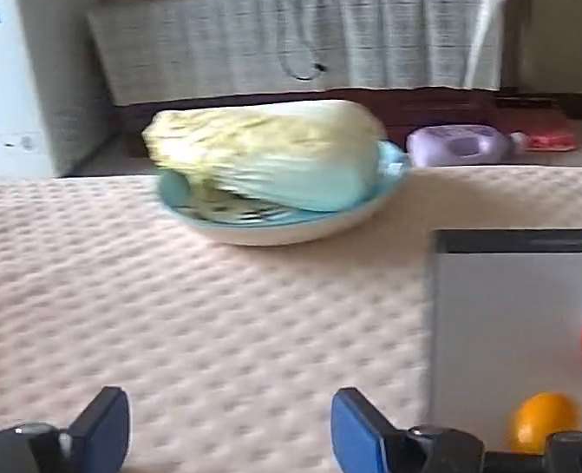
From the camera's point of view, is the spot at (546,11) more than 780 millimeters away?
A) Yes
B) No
A
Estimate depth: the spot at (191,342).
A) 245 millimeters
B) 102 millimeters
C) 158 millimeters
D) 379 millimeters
D
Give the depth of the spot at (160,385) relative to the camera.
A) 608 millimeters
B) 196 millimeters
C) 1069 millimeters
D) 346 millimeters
D
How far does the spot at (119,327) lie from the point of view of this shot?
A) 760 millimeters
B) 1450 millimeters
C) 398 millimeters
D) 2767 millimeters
C
